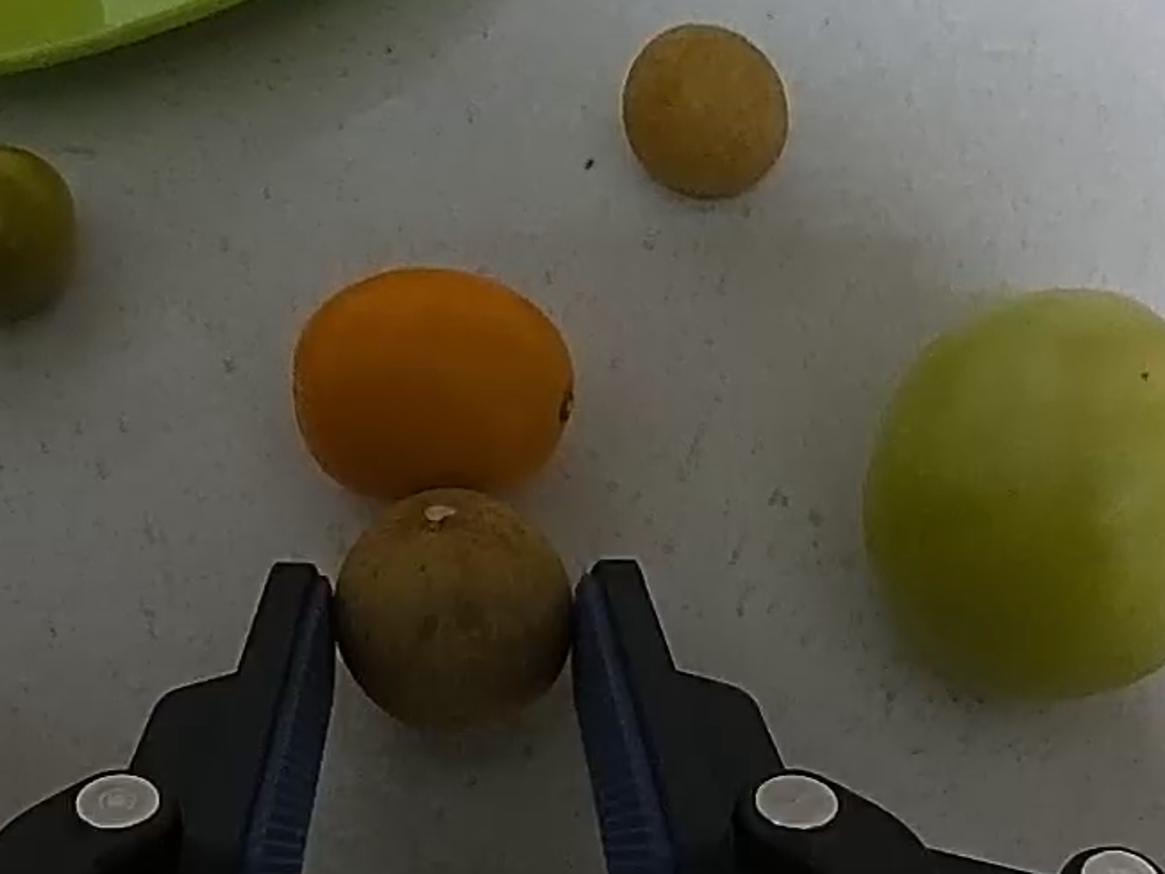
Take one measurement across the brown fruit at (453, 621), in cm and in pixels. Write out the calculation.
Actual span ≈ 2.7 cm
Edges: (453, 490), (453, 730)
Apparent span = 730 − 490 = 240 px
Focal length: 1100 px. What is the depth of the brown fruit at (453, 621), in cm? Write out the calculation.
Distance = focal length × actual span / apparent span = 1100 × 2.7 / 240 = 12.4 cm
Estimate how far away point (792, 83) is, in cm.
18.6
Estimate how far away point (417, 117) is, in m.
0.191
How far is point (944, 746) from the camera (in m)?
0.122
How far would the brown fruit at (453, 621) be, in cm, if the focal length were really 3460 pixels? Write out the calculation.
Distance = focal length × actual span / apparent span = 3460 × 2.7 / 240 = 38.9 cm
